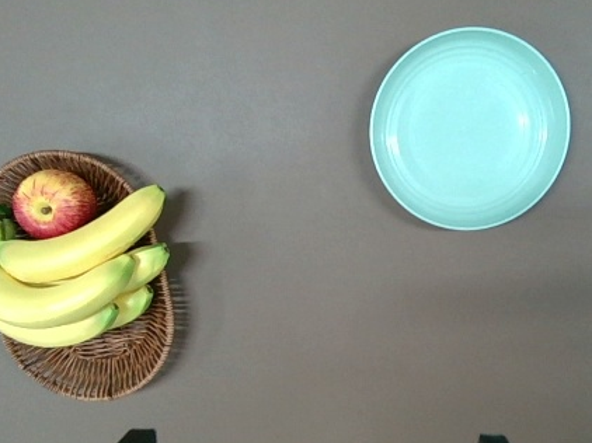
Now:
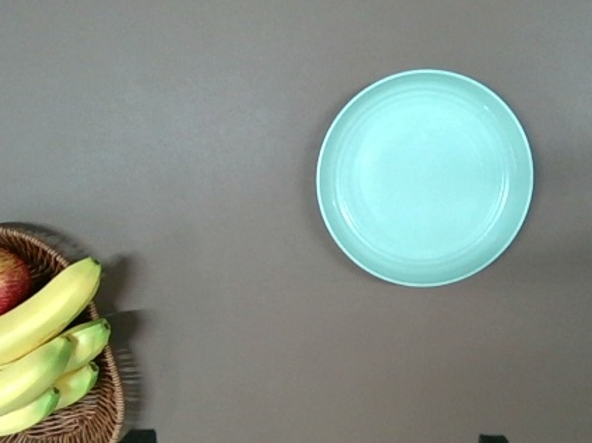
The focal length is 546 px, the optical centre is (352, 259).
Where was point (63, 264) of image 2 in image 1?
[129, 190]
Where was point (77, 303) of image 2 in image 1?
[143, 224]
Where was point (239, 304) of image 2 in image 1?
[286, 241]
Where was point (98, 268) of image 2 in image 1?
[163, 195]
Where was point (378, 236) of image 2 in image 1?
[421, 182]
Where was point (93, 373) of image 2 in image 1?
[148, 295]
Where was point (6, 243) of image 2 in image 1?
[76, 169]
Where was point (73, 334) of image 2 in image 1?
[136, 254]
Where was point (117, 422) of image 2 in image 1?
[166, 345]
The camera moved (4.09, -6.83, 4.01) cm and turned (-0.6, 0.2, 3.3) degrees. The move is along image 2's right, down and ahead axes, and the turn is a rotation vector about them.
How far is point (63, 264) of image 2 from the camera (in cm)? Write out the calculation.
Match in image 1: (129, 190)
Lens distortion: small
With the camera's turn undone = (129, 190) rotated by (0.6, -0.2, -3.3) degrees = (123, 197)
Shift in y = 197 - 264 = -67 px
Pixels from centre = 197 - 259 = -62 px
Depth = (focal length * move down - pixels from centre * move ahead) / shift = (546 * (-6.83) - (-62) * 4.01) / (-67) = (-3729.18 - (-248.62)) / (-67) = -3480.56 / (-67) = 51.9 cm
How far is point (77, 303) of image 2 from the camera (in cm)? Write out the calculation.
Match in image 1: (143, 224)
Lens distortion: small
With the camera's turn undone = (143, 224) rotated by (0.6, -0.2, -3.3) degrees = (139, 230)
Shift in y = 230 - 303 = -73 px
Pixels from centre = 230 - 259 = -29 px
Depth = (focal length * move down - pixels from centre * move ahead) / shift = (546 * (-6.83) - (-29) * 4.01) / (-73) = (-3729.18 - (-116.29)) / (-73) = -3612.89 / (-73) = 49.5 cm
